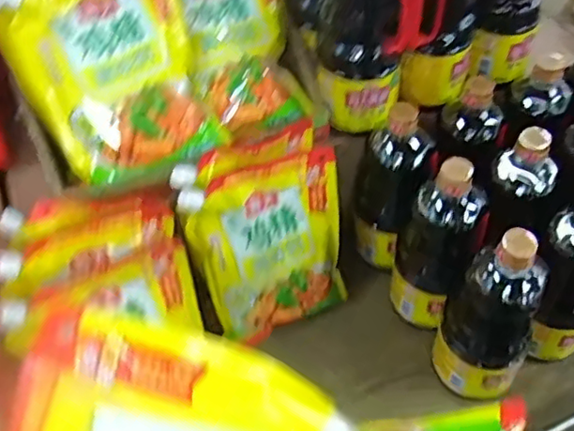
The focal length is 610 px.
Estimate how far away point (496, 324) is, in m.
0.62
